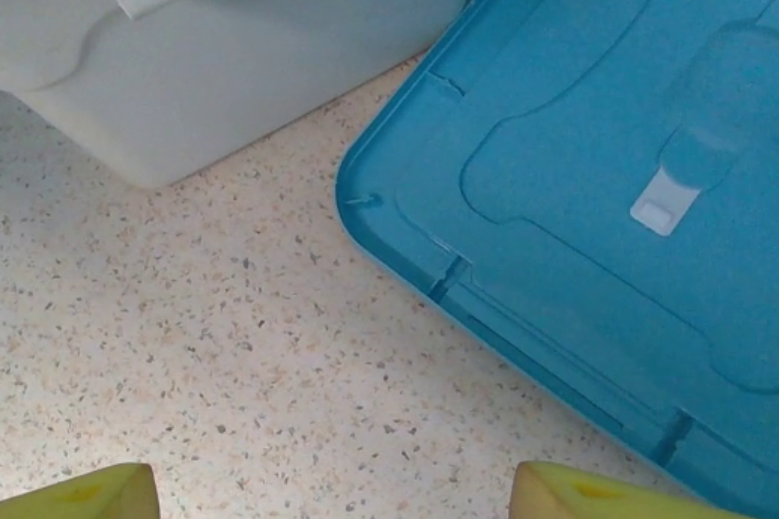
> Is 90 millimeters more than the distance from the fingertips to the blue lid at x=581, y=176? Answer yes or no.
no
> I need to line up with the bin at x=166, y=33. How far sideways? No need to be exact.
left by 53 millimeters
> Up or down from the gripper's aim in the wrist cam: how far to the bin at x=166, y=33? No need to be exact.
up by 58 millimeters
